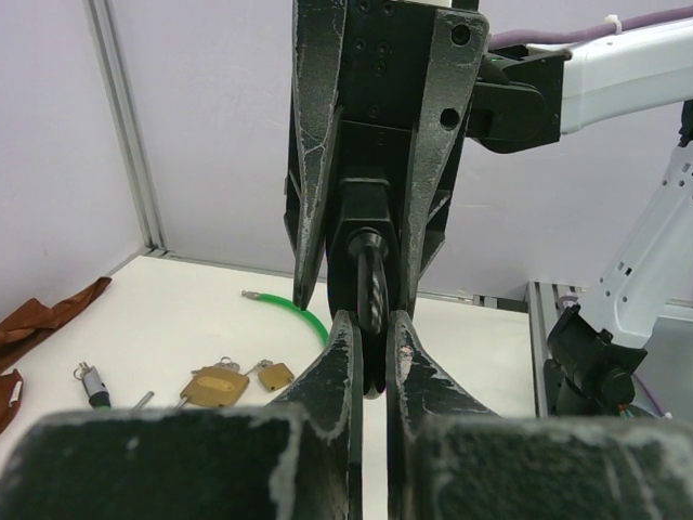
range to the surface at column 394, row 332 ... 11.9cm
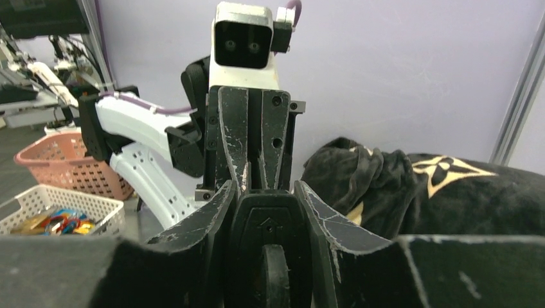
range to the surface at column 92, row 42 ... 59.7cm
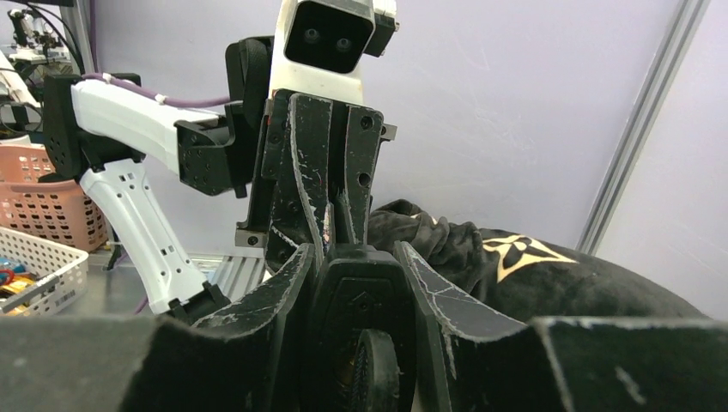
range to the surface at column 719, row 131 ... 58.3cm
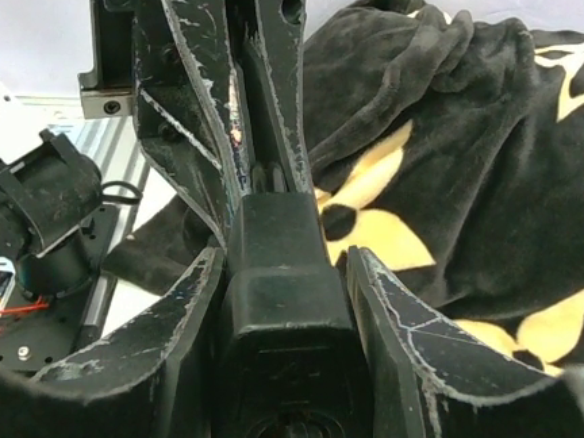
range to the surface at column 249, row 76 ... 17.1cm
